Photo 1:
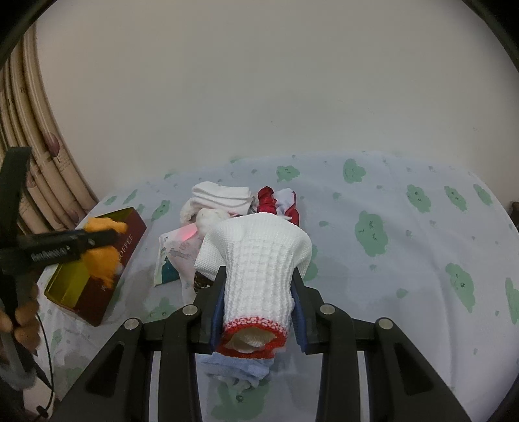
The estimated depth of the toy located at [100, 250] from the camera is 6.0 inches.
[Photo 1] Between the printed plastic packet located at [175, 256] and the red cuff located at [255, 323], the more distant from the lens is the printed plastic packet.
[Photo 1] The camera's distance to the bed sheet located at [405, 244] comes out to 6.9 inches.
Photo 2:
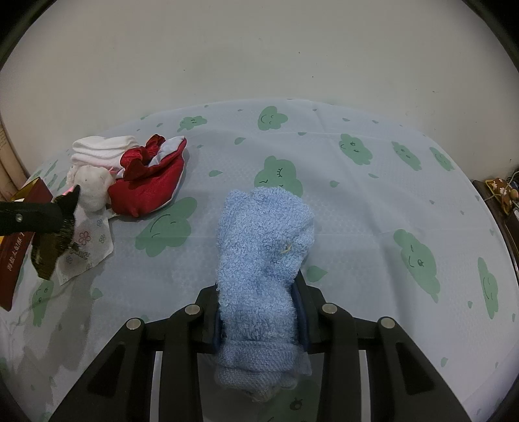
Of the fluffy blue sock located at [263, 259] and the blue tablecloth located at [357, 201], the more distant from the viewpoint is the blue tablecloth.
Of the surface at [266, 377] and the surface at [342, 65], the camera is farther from the surface at [342, 65].
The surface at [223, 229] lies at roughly 4.3 inches from the camera.
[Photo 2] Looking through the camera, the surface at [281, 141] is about 8.1 inches away.
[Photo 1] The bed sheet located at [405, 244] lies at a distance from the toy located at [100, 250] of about 12.6 inches.
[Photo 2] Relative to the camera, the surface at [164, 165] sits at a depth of 6.2 inches.
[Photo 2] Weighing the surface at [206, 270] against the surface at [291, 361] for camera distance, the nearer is the surface at [291, 361].
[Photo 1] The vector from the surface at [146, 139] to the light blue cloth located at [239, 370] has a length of 19.8 inches.
